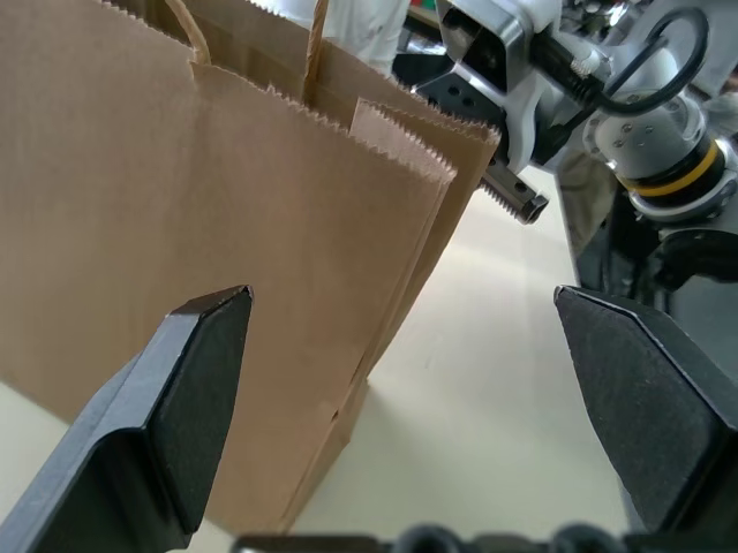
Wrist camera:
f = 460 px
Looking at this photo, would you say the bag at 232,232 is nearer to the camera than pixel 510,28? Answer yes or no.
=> yes
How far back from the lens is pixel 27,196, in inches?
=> 5.8 in
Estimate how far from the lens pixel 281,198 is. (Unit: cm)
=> 12.1 cm
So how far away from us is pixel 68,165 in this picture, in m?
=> 0.140 m
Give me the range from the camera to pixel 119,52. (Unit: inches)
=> 4.9 in
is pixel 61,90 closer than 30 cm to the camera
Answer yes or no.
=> yes
